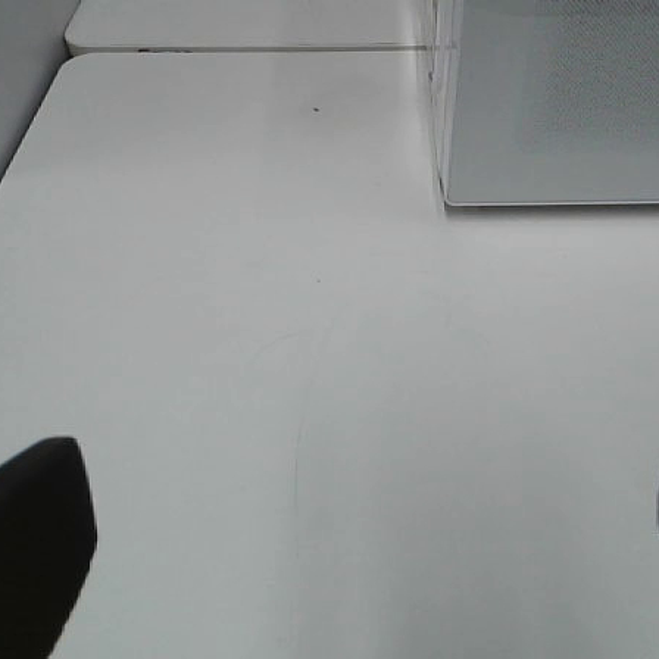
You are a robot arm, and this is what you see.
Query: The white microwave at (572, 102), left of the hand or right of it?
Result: Right.
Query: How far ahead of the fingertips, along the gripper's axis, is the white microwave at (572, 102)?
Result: 38.7 centimetres along the approach axis.
